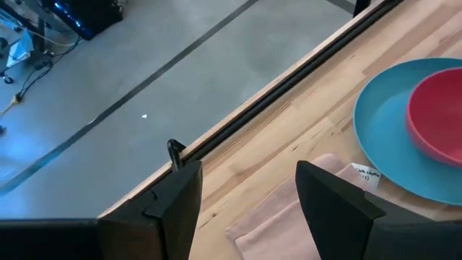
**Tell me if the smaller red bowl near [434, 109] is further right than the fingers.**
yes

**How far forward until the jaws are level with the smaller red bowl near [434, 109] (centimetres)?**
27.1 centimetres

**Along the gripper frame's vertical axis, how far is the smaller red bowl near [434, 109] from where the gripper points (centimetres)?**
3.9 centimetres down

